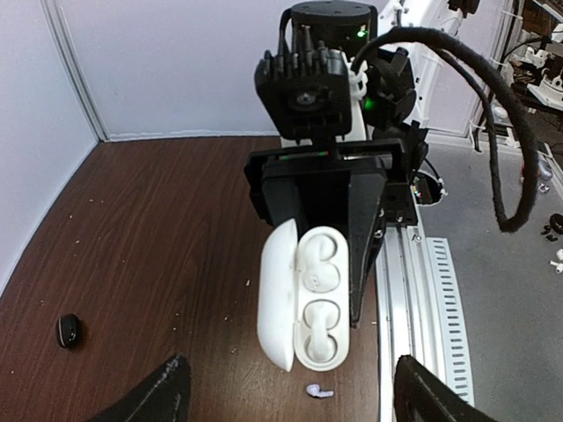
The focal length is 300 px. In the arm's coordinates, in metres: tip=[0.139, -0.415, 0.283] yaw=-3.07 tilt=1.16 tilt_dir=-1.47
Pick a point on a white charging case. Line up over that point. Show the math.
White charging case: at (303, 323)
Where the gripper would land: (304, 419)
Error right in the image: about 0.004 m
Error up in the image: about 0.026 m
Image right, in the arm's axes = (cos(yaw), sin(yaw)) = (cos(-3.07), sin(-3.07)) = (-0.997, -0.072)
Image up, in the arm's axes = (-sin(yaw), cos(yaw)) = (0.072, -0.997)
Move = error right * image right + error up * image up = 0.004 * (-0.997, -0.072) + 0.026 * (0.072, -0.997) = (-0.002, -0.026) m
Goal = tip + move = (0.139, -0.415) + (-0.002, -0.026) = (0.137, -0.441) m
Length of the move = sqrt((-0.002)^2 + (-0.026)^2) = 0.026 m
Lined up before moving (within 0.02 m)? 0.026 >= 0.02, so no
